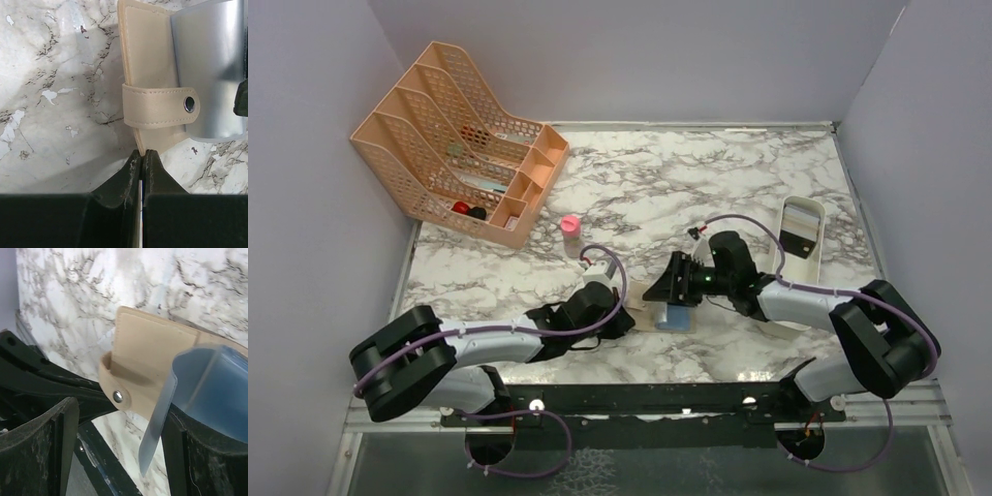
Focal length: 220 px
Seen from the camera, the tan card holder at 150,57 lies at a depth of 5 in.
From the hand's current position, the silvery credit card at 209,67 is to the right.
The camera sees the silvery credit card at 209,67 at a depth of 5 in.
